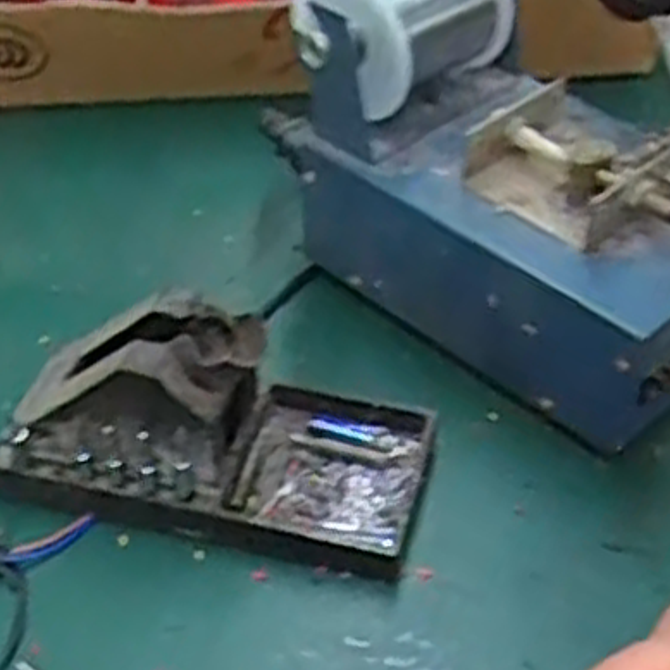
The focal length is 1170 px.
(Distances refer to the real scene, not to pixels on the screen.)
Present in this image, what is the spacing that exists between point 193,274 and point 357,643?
0.762ft

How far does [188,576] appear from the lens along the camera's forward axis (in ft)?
1.414

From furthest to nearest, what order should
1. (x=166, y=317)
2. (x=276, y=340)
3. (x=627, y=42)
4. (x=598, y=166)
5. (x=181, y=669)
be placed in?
(x=627, y=42) → (x=276, y=340) → (x=598, y=166) → (x=166, y=317) → (x=181, y=669)

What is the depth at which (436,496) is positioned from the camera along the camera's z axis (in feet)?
1.486

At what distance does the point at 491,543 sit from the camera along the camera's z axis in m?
0.445

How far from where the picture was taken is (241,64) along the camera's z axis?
2.250ft

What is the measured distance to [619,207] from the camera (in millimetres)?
475

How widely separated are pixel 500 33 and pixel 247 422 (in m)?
0.219

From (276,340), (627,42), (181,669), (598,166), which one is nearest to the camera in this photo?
(181,669)

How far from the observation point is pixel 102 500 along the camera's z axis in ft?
1.453

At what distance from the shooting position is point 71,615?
0.412 meters

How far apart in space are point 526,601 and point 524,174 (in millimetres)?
186

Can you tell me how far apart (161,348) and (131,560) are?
0.271ft

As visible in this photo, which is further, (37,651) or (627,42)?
(627,42)

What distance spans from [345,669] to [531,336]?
155mm

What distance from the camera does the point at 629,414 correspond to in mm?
454

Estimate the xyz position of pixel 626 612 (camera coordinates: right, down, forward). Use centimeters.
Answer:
(10.7, 10.2, 42.4)

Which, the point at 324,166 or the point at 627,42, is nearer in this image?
the point at 324,166

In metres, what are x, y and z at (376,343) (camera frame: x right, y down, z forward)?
(0.019, 0.004, 0.538)

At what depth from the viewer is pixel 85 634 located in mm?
406

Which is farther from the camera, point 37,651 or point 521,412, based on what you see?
point 521,412

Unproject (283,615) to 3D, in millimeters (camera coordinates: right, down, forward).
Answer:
(-19, 102, 419)

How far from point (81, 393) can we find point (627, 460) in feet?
0.720
